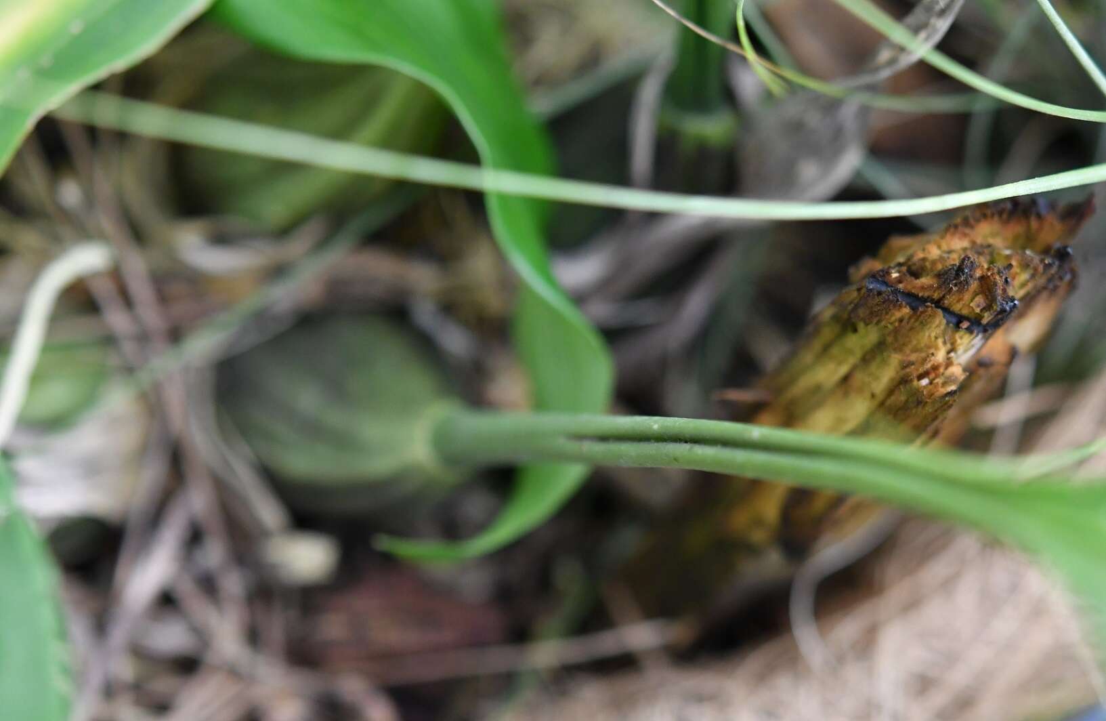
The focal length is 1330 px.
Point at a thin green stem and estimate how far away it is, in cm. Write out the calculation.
Location: (735, 436)
Endpoints: (438, 427), (1022, 467)
Apparent size = √((1022 - 438)² + (467 - 427)²) = 585 px
Real size ≈ 9.2 cm
Distance = focal length · real size / apparent size = 1330 · 9.2 / 585 = 20.9 cm
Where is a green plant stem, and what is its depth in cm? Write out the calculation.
Location: (743, 459)
Endpoints: (438, 423), (1053, 486)
Apparent size = √((1053 - 438)² + (486 - 423)²) = 618 px
Real size ≈ 9.3 cm
Distance = focal length · real size / apparent size = 1330 · 9.3 / 618 = 20.0 cm
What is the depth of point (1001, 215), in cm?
23.6
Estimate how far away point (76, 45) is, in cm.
25.3
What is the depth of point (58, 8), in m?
0.254
